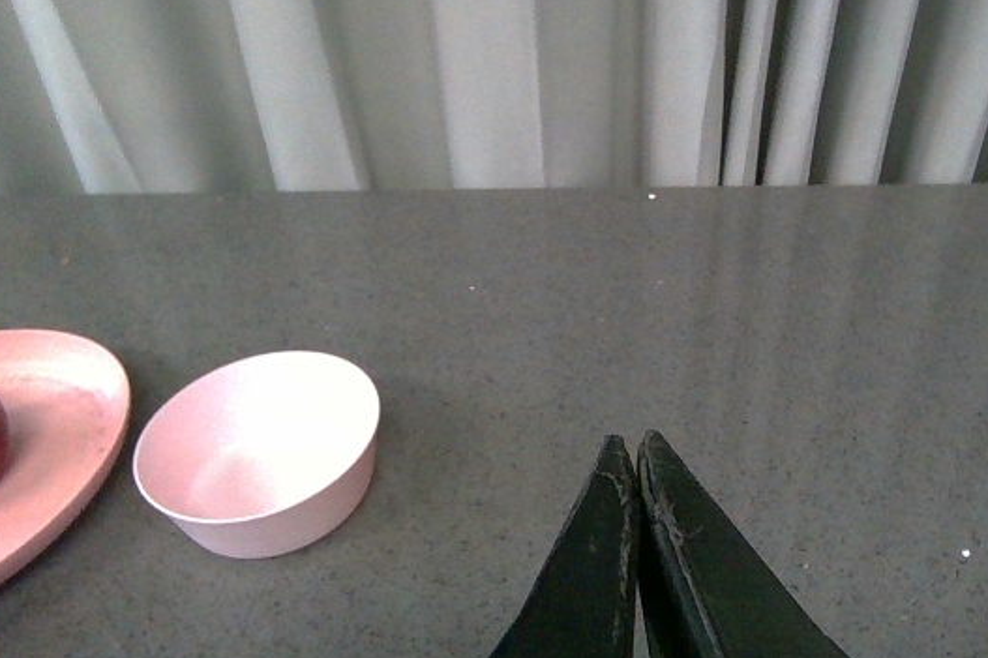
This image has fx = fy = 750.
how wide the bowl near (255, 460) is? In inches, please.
4.7 in
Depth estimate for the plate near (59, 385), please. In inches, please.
18.2 in
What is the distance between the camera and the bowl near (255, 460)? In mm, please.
416 mm
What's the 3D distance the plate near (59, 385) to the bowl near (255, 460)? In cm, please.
15.6 cm
